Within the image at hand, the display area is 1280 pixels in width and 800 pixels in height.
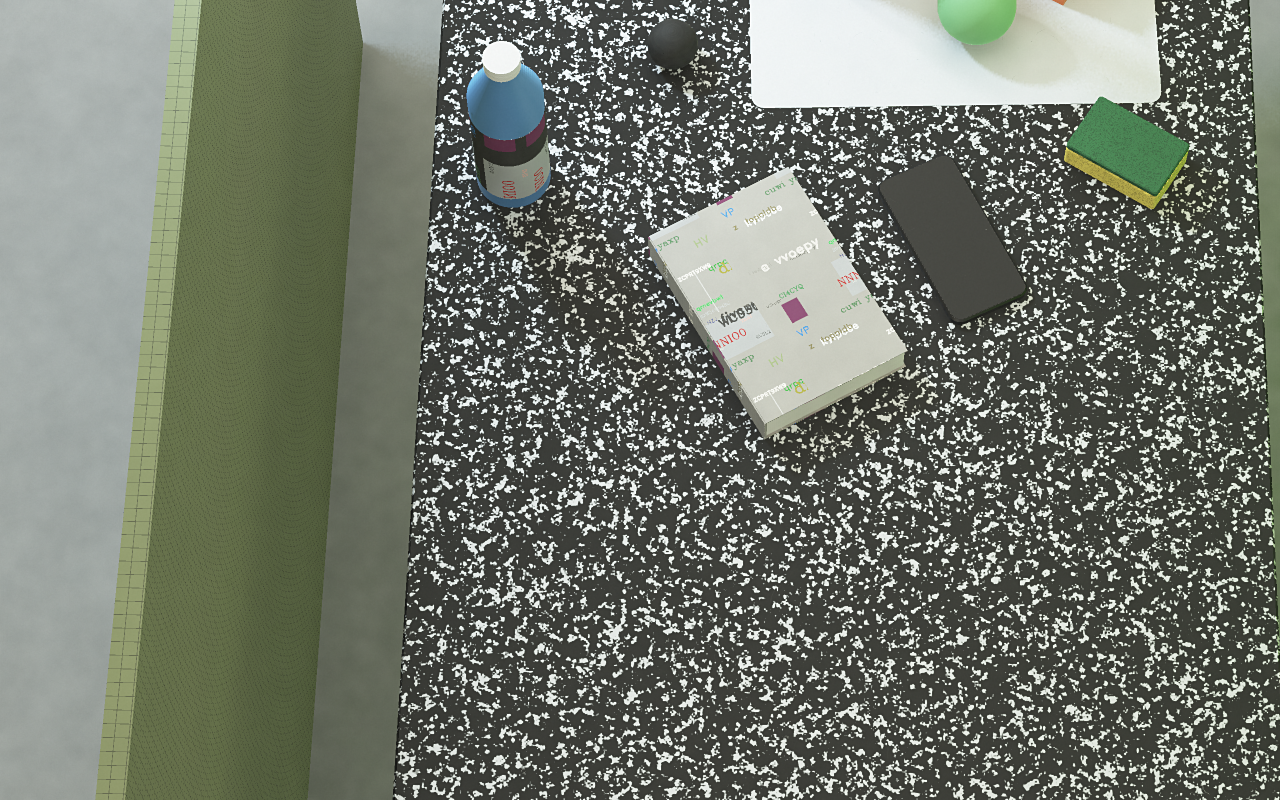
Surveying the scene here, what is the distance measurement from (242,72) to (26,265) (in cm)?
84.3

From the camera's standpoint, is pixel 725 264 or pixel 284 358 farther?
pixel 284 358

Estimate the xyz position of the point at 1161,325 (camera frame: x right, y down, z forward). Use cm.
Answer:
(42.7, -6.1, 294.0)

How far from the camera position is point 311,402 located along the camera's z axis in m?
3.38

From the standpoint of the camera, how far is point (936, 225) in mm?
2973

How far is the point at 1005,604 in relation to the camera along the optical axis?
9.316ft

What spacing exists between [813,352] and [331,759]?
785 mm

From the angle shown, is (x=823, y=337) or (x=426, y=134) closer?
(x=823, y=337)

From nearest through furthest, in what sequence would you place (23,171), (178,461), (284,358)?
(178,461) < (284,358) < (23,171)

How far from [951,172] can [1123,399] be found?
0.24 metres

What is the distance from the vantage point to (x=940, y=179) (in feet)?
9.81

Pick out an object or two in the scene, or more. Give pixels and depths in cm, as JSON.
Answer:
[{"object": "bottle", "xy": [508, 128], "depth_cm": 287.5}, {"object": "book", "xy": [777, 302], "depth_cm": 292.1}]

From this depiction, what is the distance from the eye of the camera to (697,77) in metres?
3.05

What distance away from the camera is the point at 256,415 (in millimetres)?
3010

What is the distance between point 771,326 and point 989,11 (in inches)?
13.19

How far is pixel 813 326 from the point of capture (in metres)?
2.91

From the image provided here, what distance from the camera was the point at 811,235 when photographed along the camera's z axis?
2947mm

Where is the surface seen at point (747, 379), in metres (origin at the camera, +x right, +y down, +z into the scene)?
(0.087, -0.017, 2.893)
